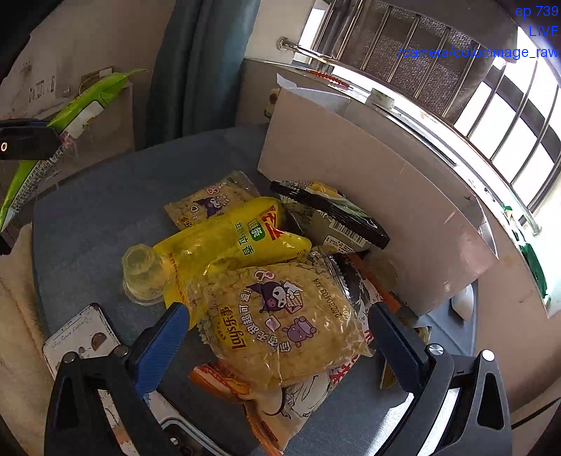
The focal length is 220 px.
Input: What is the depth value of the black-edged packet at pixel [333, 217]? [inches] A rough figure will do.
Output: ~6 inches
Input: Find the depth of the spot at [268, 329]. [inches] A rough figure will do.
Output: ~4 inches
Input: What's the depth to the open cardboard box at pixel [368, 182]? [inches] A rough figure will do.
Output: ~7 inches
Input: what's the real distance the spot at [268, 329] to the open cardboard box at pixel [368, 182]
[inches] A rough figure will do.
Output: ~6 inches
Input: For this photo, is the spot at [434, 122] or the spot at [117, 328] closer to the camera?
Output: The spot at [117, 328]
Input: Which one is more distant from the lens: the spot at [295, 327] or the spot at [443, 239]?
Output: The spot at [443, 239]
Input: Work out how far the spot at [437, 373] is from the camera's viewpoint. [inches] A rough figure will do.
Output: ~2 inches
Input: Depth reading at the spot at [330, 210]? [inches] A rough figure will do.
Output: ~6 inches
